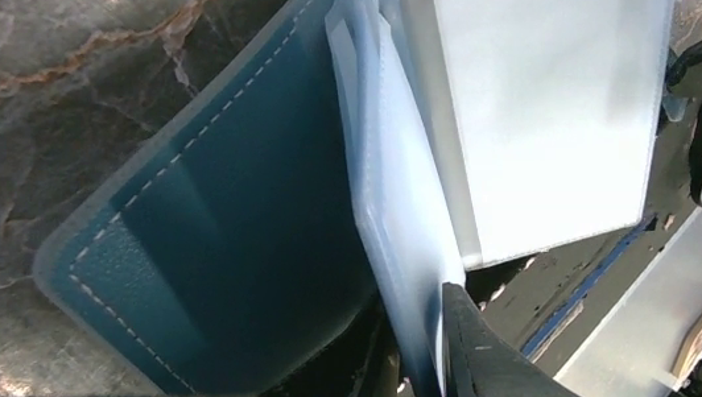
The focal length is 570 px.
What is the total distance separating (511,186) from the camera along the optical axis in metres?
0.152

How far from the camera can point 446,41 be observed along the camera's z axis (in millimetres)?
123

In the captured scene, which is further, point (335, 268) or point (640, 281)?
point (640, 281)

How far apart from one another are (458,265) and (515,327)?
110 mm

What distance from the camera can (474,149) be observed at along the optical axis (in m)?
0.142

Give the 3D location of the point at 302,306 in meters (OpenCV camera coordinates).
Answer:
(-0.011, 0.025, 0.135)

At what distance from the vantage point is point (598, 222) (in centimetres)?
16.9

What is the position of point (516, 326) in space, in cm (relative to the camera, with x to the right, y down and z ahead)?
(7.6, 5.8, 25.1)

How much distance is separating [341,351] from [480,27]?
7.4 centimetres

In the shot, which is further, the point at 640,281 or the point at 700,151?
the point at 640,281

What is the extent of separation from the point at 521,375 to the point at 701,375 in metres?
4.223

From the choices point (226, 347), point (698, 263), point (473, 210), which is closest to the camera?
point (226, 347)

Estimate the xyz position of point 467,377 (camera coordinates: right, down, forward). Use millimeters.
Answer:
(18, 27, 83)

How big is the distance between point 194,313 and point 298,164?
3.6 cm

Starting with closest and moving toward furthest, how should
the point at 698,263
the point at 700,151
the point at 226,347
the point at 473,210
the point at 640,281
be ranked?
the point at 226,347, the point at 473,210, the point at 700,151, the point at 640,281, the point at 698,263

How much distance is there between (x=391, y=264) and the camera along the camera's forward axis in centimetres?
9.6

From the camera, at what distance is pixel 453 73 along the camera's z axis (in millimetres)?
128

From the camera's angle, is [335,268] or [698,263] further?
[698,263]

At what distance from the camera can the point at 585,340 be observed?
0.318 m

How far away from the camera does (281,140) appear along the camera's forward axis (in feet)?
0.382

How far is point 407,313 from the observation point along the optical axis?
3.94 inches

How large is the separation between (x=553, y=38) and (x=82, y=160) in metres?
0.098

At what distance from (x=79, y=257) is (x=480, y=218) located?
98mm
